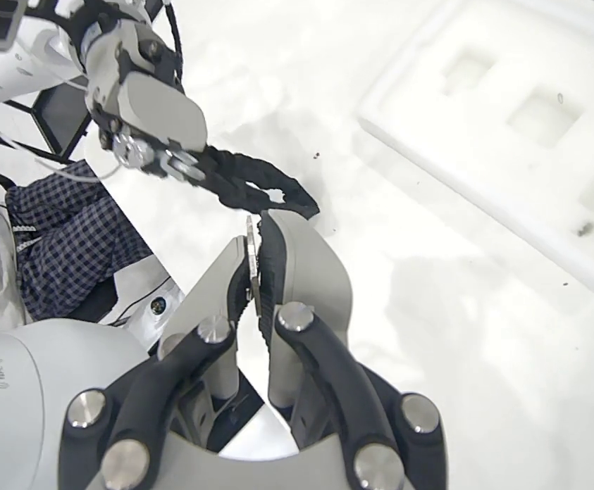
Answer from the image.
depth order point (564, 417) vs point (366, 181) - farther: Point (366, 181)
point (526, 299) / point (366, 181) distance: 8.3 inches
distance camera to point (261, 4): 20.5 inches
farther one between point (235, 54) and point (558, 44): Point (235, 54)
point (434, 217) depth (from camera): 15.4 inches
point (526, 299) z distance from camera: 13.7 inches
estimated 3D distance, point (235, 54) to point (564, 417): 24.7 inches
